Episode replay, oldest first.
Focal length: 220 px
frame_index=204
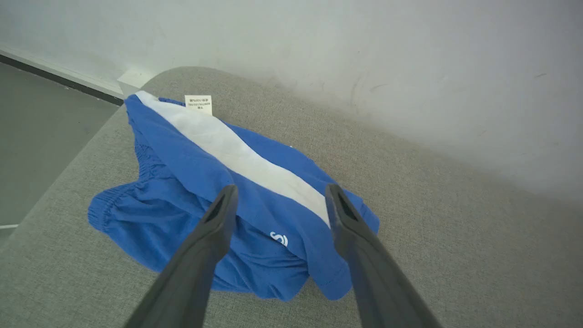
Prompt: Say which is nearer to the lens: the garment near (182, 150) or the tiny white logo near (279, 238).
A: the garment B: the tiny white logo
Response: B

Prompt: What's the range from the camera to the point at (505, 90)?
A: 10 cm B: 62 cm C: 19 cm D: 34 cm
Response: D

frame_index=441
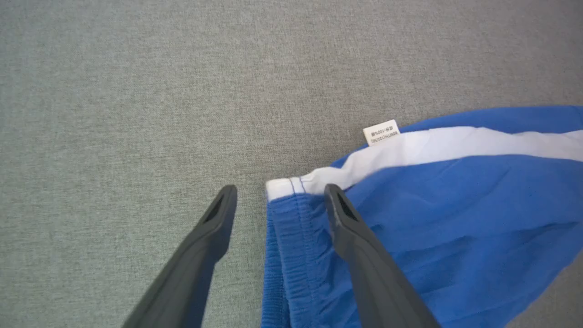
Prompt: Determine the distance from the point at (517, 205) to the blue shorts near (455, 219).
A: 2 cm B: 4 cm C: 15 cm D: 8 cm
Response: B

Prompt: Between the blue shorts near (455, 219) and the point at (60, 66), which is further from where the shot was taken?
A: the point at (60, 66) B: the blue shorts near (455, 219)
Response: A

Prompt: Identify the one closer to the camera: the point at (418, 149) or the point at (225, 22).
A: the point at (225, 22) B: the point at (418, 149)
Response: B

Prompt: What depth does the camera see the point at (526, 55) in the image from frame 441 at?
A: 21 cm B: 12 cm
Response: A

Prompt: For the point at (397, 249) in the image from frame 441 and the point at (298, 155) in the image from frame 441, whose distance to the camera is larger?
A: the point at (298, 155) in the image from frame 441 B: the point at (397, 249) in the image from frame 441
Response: A

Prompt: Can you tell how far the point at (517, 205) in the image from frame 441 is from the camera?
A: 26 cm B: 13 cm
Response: B

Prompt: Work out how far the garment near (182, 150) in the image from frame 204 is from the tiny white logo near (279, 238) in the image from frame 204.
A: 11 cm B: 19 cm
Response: A

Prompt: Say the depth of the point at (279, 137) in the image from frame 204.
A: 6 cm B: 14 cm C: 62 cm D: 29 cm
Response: D

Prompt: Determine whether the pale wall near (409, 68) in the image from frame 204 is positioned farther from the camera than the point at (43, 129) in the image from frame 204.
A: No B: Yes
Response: A

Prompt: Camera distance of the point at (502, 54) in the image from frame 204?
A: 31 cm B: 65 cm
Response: A

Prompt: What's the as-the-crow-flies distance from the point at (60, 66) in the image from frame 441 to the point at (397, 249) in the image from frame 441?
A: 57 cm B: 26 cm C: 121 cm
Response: B

